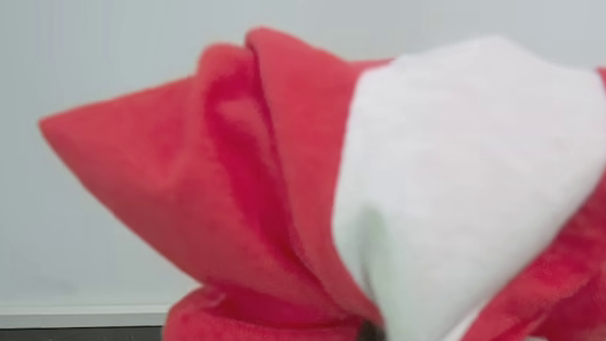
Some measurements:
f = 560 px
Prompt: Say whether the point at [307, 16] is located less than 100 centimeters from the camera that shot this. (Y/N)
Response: Y

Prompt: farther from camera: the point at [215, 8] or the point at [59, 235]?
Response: The point at [59, 235]

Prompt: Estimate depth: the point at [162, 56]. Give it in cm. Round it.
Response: 62 centimeters

